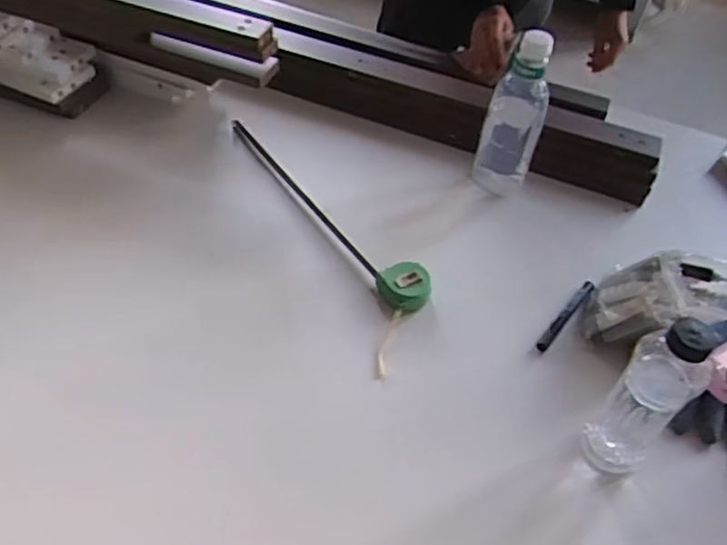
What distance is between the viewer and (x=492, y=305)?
0.852 m

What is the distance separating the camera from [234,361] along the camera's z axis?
854mm

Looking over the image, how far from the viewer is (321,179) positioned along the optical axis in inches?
41.73

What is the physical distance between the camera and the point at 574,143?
3.686 ft

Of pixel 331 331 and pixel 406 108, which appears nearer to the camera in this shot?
pixel 331 331

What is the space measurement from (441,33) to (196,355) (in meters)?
0.947

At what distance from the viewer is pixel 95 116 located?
1.092m

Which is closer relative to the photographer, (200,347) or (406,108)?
(200,347)

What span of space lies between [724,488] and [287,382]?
540 millimetres

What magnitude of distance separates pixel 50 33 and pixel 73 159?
0.240 m

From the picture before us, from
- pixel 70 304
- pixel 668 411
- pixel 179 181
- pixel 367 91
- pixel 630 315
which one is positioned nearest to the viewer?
pixel 668 411

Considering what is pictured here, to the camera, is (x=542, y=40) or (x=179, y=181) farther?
(x=179, y=181)

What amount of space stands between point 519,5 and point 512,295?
0.796 m

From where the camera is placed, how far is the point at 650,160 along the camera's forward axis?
100.7cm

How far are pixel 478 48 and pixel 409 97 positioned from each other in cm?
24.5

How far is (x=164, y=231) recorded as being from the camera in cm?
98.5

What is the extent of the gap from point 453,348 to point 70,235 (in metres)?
0.587

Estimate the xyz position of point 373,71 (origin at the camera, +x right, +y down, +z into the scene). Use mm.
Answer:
(18, -354, 1141)

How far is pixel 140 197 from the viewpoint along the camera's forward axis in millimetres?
1017

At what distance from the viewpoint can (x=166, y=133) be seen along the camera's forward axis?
1085mm

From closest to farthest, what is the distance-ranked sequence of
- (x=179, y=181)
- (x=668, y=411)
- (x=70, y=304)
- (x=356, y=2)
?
(x=668, y=411), (x=70, y=304), (x=179, y=181), (x=356, y=2)

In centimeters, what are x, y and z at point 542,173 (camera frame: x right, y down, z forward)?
(32.8, -18.2, 118.6)

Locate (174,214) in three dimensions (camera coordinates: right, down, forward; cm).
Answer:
(-29.2, -8.9, 100.2)
